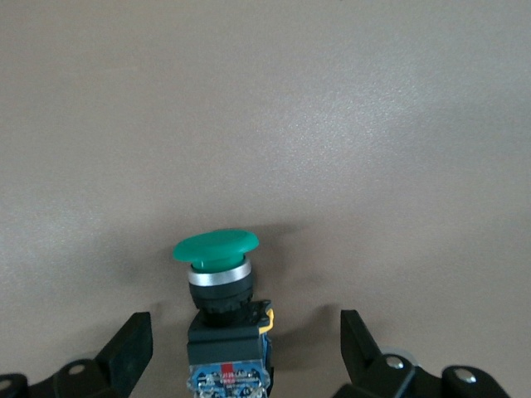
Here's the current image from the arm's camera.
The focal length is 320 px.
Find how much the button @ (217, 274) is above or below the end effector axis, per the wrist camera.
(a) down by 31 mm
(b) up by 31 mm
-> b
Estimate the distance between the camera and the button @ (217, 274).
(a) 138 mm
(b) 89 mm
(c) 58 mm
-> a
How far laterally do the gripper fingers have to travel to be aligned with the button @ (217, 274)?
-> Left by 11 mm
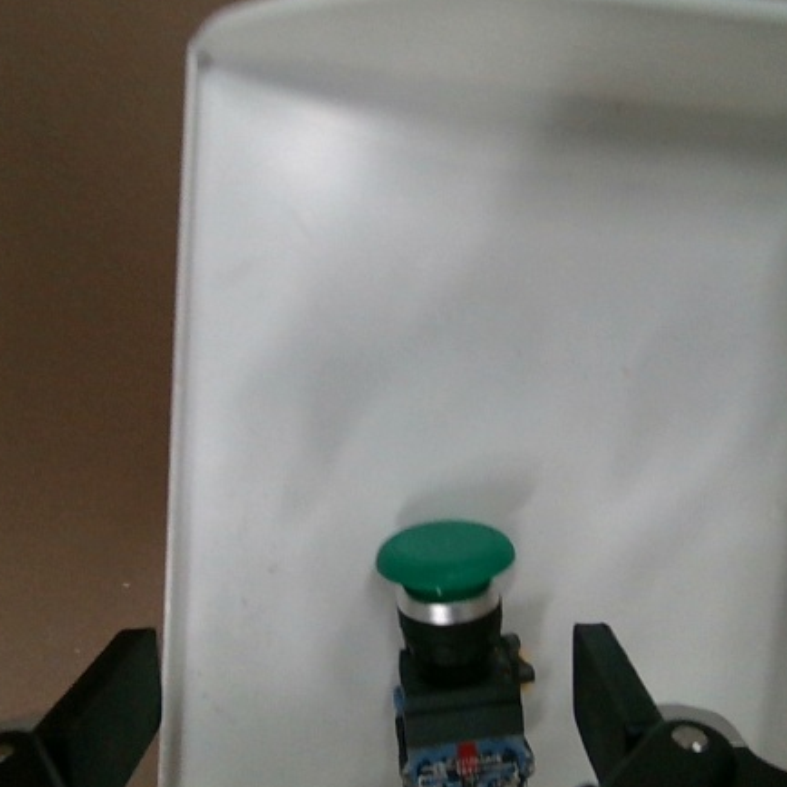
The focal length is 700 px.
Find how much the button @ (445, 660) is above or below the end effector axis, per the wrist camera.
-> Down by 19 mm
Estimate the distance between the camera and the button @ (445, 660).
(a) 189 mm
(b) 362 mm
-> a
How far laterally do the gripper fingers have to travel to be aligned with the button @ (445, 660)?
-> Right by 20 mm
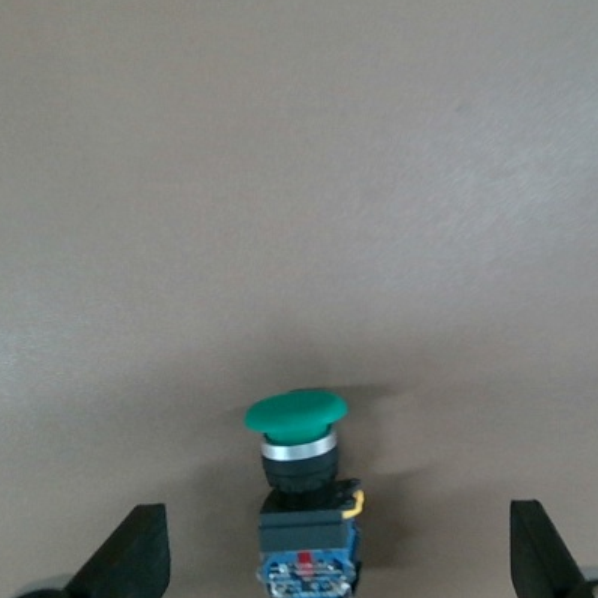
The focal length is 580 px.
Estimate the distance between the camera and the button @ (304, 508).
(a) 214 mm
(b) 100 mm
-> a
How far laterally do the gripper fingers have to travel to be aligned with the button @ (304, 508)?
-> Left by 16 mm
